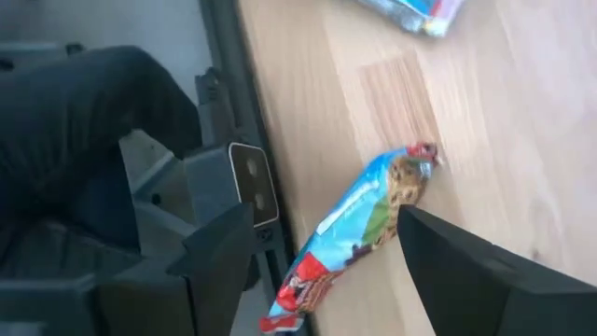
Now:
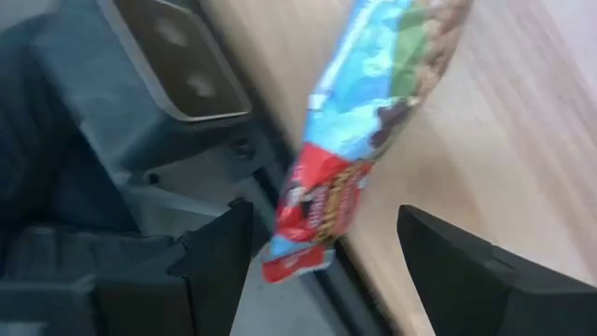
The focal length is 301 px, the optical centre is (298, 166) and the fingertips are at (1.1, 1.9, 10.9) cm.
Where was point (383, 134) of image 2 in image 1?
[352, 260]
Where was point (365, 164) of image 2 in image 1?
[337, 273]
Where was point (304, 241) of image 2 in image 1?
[290, 311]
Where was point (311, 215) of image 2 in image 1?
[299, 296]
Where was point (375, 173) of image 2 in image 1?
[344, 276]
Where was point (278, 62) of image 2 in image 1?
[302, 191]
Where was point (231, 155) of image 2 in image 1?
[256, 236]
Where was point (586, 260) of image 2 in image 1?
out of view
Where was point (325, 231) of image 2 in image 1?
[303, 307]
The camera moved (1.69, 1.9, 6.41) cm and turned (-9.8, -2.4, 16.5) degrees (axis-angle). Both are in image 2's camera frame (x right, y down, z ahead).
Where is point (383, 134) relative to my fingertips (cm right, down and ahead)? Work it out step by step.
In image 1: (352, 260)
Lens distortion: small
Corrected for the turn = (352, 260) rotated by (9.8, 2.4, -16.5) degrees = (380, 187)
Shift in y = 187 − 134 = 53 px
Pixels from centre = 187 − 166 = 21 px
Depth = (focal length × move down − pixels from centre × move ahead) ÷ shift = (301 × 1.9 − 21 × 6.41) ÷ 53 = (571.9 − 134.61) ÷ 53 = 437.29 ÷ 53 = 8.3 cm
Right of the camera = (x − centre x) × depth ÷ focal length = (383 − 298) × 8.3 ÷ 301 = 2.3 cm
Down from the camera = (y − centre y) × depth ÷ focal length = (134 − 166) × 8.3 ÷ 301 = -0.9 cm
From the fingertips = (right, down, depth) − fingertips = (2.3, -0.9, 8.3) − (1.1, 1.9, 10.9) = (1.2, -2.8, -2.6) cm
Between the fingers? no
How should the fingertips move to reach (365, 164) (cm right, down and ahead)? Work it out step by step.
In image 1: (337, 273)
Lens distortion: small
Corrected for the turn = (337, 273) rotated by (9.8, 2.4, -16.5) degrees = (369, 203)
Shift in y = 203 − 164 = 39 px
Pixels from centre = 203 − 166 = 37 px
Depth = (focal length × move down − pixels from centre × move ahead) ÷ shift = (301 × 1.9 − 37 × 6.41) ÷ 39 = (571.9 − 237.17) ÷ 39 = 334.73 ÷ 39 = 8.6 cm
Right of the camera = (x − centre x) × depth ÷ focal length = (365 − 298) × 8.6 ÷ 301 = 1.9 cm
Down from the camera = (y − centre y) × depth ÷ focal length = (164 − 166) × 8.6 ÷ 301 = -0.1 cm
From the fingertips = (right, down, depth) − fingertips = (1.9, -0.1, 8.6) − (1.1, 1.9, 10.9) = (0.8, -2.0, -2.3) cm
Between the fingers? no
